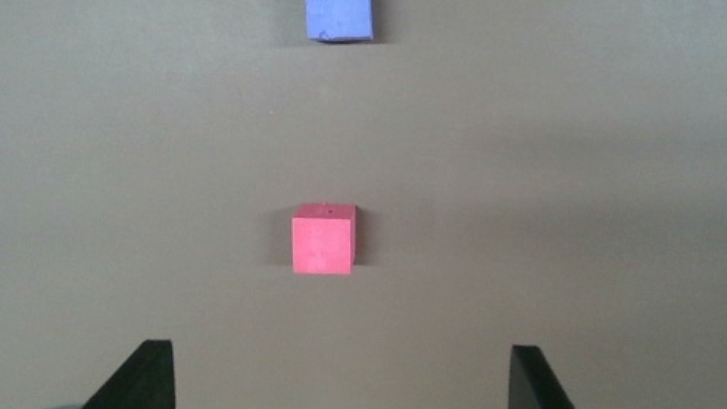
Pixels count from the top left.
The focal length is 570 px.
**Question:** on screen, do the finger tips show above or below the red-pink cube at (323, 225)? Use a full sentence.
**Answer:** In the image, the finger tips are below the red-pink cube at (323, 225).

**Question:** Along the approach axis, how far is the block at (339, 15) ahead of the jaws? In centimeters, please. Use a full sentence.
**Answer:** Only counting the approach direction, the block at (339, 15) is forward of the fingertip plane by 40.1 cm.

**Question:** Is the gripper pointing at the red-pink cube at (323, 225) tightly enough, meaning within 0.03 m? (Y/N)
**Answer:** N

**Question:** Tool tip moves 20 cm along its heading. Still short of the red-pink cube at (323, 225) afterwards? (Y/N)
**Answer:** Y

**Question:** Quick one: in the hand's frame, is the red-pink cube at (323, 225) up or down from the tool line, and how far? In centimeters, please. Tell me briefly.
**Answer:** Go 3.8 cm down.

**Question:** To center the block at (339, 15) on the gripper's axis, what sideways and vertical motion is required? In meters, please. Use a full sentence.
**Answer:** It's 0.028 m to the left and 0.169 m up in the gripper's frame.

